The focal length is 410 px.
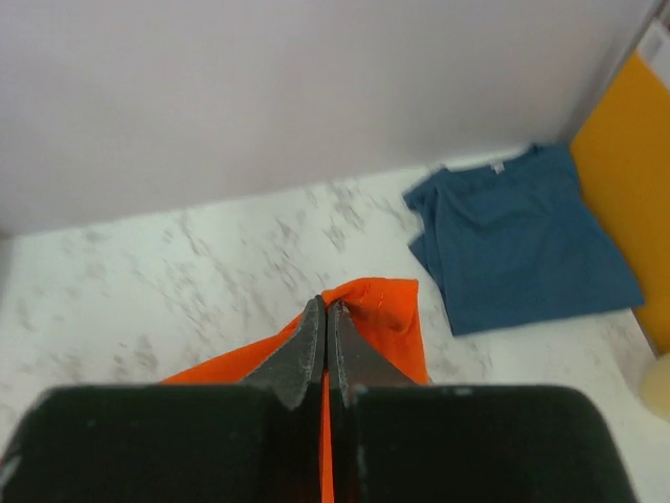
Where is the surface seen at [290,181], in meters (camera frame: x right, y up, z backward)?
(-0.070, 0.117, -0.680)

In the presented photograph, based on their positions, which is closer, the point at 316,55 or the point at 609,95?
the point at 316,55

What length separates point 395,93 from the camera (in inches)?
21.57

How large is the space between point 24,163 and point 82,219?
139mm

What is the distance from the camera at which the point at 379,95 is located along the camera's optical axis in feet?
1.793

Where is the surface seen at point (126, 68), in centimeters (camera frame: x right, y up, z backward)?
(-23.9, 21.2, -46.8)

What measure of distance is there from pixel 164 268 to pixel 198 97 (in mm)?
273

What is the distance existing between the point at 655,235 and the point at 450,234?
24.1 centimetres

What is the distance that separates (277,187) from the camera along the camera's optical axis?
68.6 centimetres

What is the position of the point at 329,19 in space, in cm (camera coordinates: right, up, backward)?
(-0.4, 25.6, -44.6)

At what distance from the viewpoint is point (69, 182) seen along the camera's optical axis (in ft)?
2.023

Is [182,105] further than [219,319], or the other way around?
[219,319]

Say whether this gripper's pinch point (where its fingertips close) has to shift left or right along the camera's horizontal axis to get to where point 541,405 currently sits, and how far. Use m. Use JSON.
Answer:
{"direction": "right", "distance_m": 0.019}

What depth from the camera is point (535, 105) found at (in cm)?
59.4

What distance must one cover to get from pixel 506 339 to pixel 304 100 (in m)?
0.411

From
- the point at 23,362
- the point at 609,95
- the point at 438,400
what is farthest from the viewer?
the point at 23,362

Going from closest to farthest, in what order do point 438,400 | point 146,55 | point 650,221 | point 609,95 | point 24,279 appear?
point 438,400, point 146,55, point 650,221, point 609,95, point 24,279

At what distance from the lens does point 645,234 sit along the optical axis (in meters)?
0.504

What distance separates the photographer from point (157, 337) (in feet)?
1.937

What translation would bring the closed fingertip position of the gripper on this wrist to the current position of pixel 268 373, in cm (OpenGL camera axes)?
(-1.1, -0.4, 6.5)

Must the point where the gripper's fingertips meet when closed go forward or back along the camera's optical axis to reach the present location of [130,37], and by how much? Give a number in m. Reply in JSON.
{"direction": "forward", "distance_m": 0.288}

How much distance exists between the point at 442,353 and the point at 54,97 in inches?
22.70

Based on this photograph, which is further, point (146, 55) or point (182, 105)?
point (182, 105)

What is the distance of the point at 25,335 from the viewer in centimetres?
61.6

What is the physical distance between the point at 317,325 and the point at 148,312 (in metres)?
0.570

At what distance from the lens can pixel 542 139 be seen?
663 mm

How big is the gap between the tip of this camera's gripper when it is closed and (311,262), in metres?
0.472
